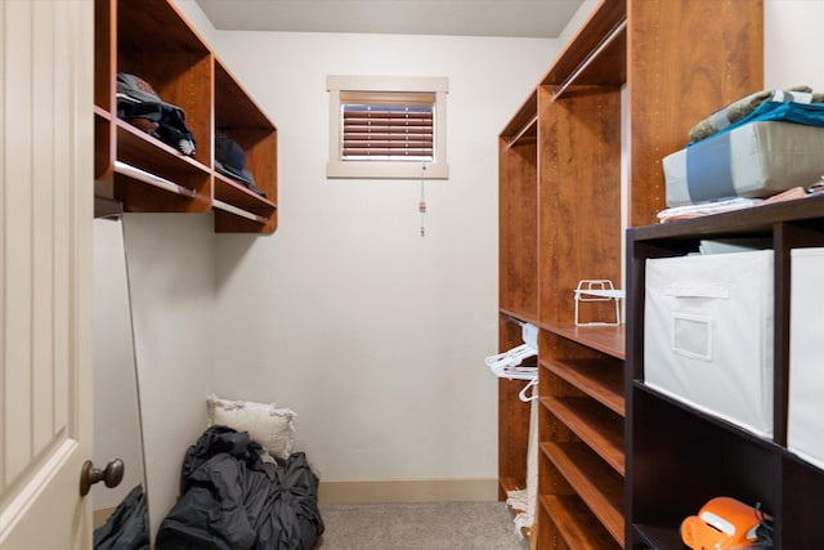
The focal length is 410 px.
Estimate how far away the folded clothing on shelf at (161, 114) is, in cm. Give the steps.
Opposite edges: (118, 73), (194, 156)
True size: about 31.9 cm
Size in the image = sqrt((194 - 118)^2 + (156 - 73)^2) = 113 px
Depth = focal length * true size / size in the image = 410 * 31.9 / 113 = 115.7 cm
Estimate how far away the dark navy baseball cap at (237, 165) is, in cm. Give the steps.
Opposite edges: (217, 133), (265, 197)
True size: about 37.1 cm
Size in the image = sqrt((265 - 217)^2 + (197 - 133)^2) = 80 px
Depth = focal length * true size / size in the image = 410 * 37.1 / 80 = 190.1 cm
